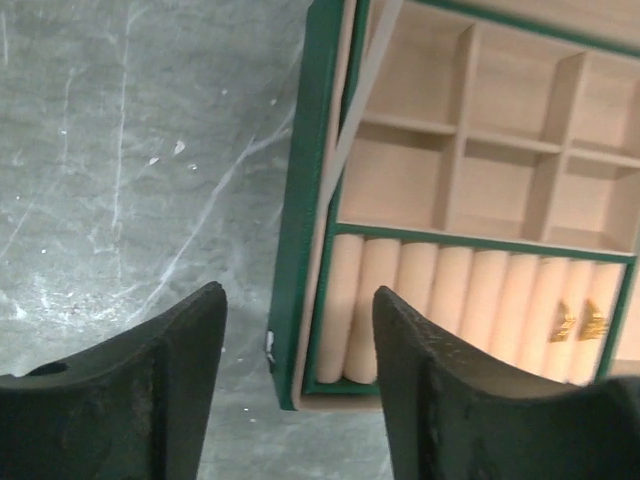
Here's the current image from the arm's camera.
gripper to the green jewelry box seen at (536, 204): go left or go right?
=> right
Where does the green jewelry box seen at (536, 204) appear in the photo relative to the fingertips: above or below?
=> above
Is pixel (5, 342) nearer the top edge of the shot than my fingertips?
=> no
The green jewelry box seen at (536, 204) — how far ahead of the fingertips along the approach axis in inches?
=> 2.3
